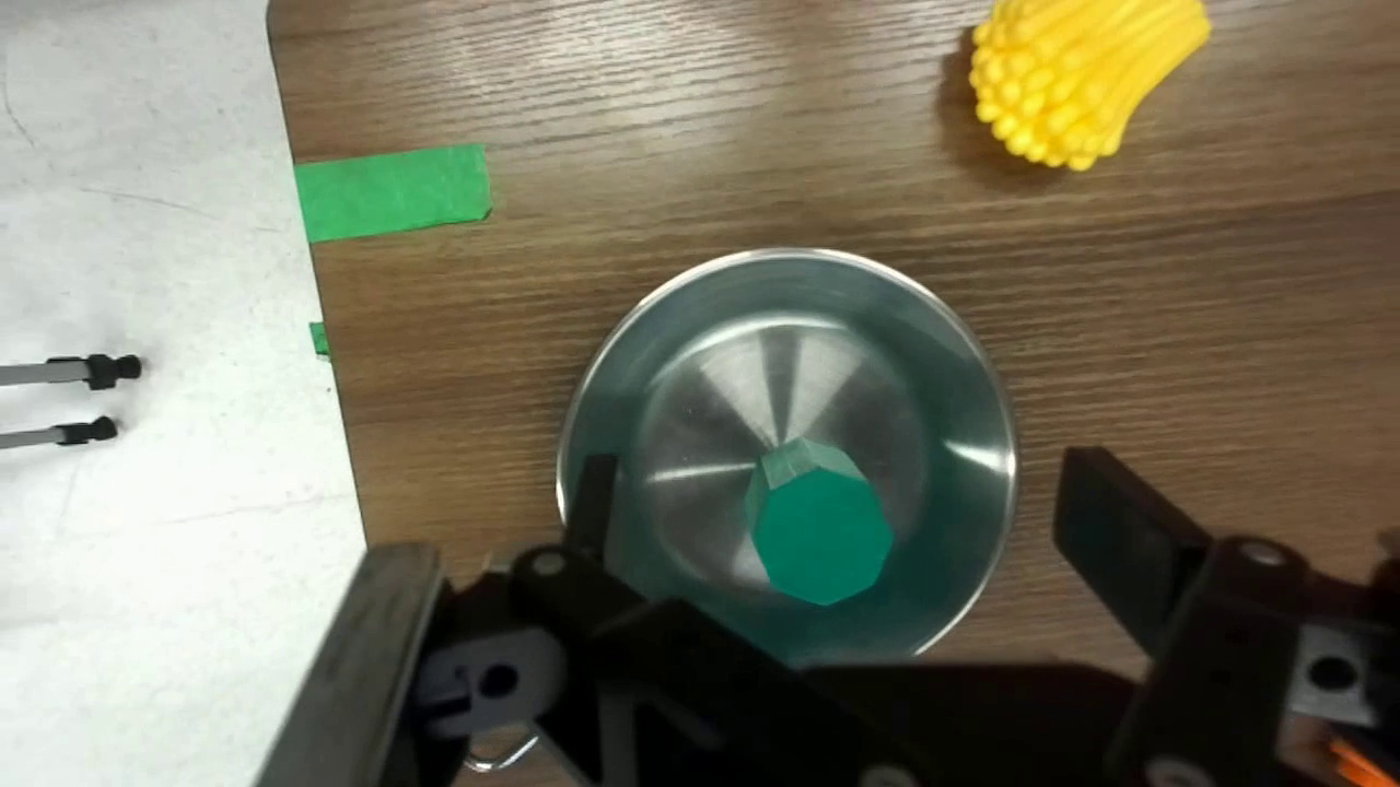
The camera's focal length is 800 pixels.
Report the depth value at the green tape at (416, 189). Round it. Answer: Maybe 10 inches.
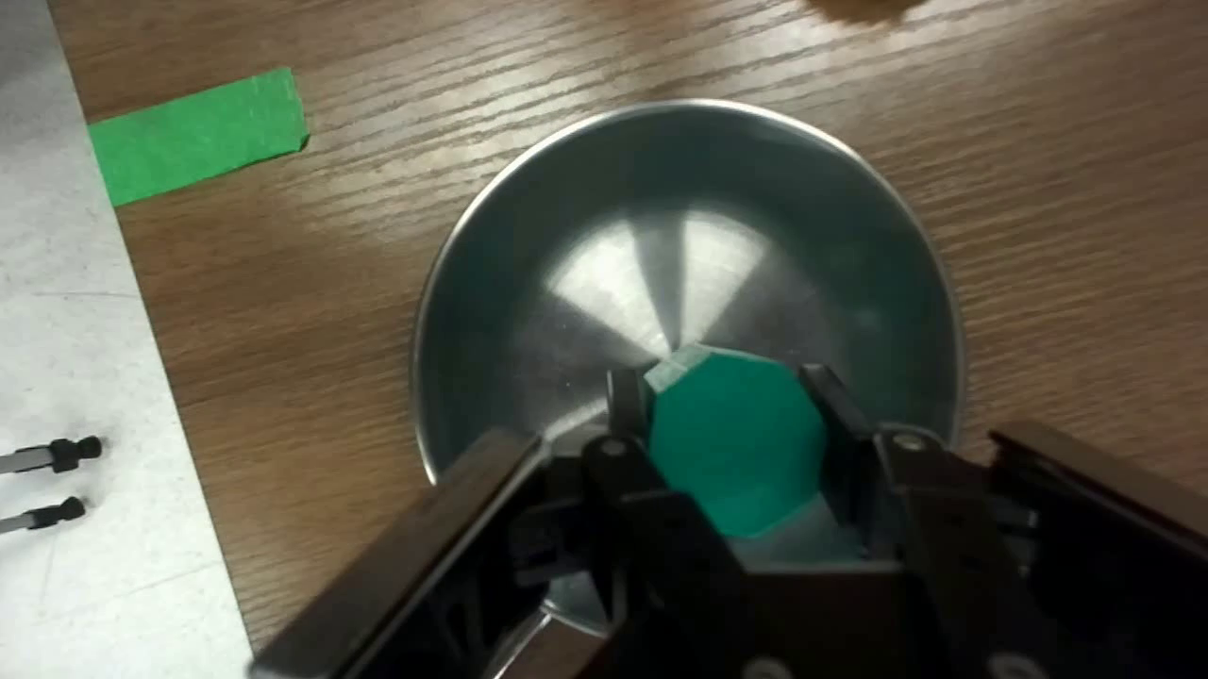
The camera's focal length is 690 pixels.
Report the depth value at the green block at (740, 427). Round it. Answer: Maybe 6 inches.
